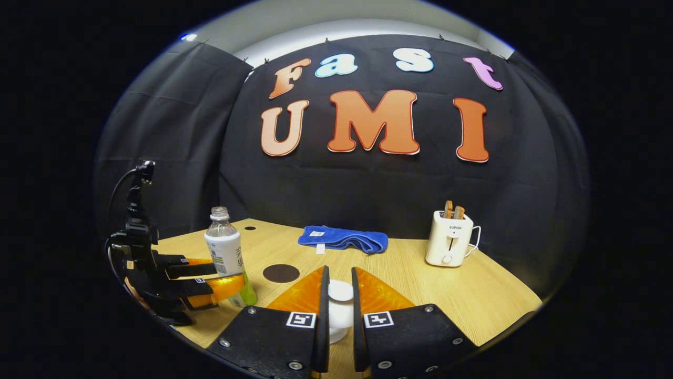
1. Along the viewing direction, how far away is pixel x=291, y=82? A rough figure will do.
712 millimetres.
2. How far apart, point to point, are pixel x=368, y=95 and pixel x=406, y=86? A rough figure will do.
172 millimetres.
3. distance camera pixel x=347, y=94
A rough figure will do.
596 millimetres.
